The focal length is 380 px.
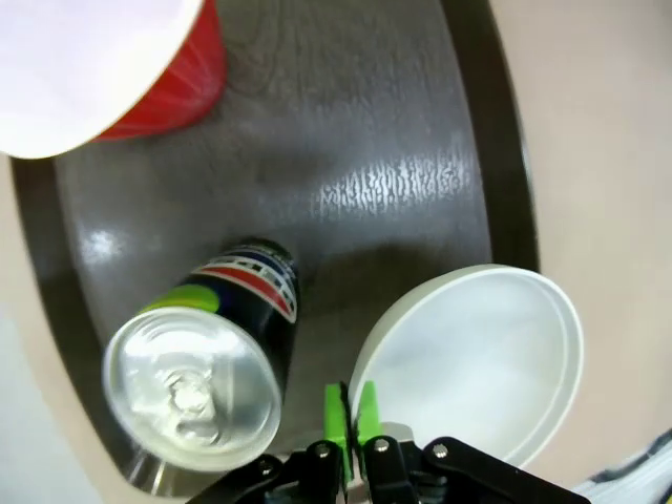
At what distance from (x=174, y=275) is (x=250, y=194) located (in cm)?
6.3

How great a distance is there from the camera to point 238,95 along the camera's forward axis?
184 mm

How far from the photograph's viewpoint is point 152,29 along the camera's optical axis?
0.079 metres

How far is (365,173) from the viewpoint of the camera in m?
0.197

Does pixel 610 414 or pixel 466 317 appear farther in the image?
pixel 610 414

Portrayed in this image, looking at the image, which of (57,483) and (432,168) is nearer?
(432,168)

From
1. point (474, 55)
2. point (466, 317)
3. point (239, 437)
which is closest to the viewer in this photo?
point (239, 437)

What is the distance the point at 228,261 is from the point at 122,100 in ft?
0.234

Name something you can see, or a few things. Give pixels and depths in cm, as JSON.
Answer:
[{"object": "bowl", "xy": [473, 352], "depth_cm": 15.1}, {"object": "dark can", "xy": [211, 368], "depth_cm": 9.1}, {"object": "red cup", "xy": [117, 63], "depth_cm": 7.9}]

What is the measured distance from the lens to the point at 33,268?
0.171 m

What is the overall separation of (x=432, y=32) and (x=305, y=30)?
2.80 inches

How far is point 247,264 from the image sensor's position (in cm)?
13.8

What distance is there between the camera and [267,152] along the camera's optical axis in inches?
7.54

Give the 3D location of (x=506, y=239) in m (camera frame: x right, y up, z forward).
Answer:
(0.097, 0.010, 0.201)

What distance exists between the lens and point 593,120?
20.0 cm

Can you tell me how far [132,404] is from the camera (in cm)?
9.3

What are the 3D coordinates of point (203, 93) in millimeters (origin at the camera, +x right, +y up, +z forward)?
(-58, 72, 149)

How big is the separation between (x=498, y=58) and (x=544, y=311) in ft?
0.425
